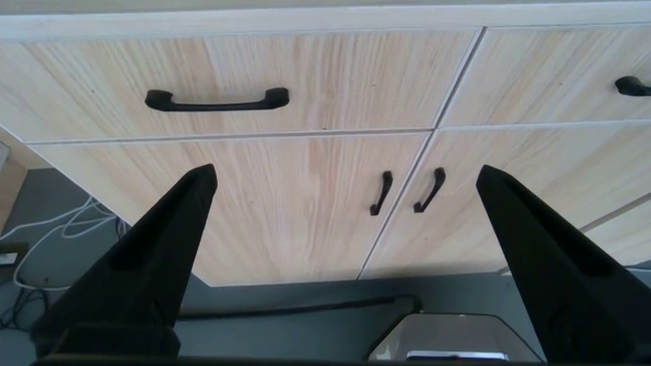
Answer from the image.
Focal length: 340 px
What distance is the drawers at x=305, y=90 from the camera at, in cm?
About 32.1 centimeters
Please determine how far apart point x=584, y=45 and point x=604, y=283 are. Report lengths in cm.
About 30.5 centimeters
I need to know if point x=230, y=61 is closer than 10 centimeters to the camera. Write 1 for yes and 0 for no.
0
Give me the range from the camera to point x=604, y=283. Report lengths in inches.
About 3.1 inches
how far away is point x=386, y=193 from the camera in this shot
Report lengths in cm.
About 48.0 centimeters
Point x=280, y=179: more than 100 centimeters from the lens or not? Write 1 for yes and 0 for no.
0
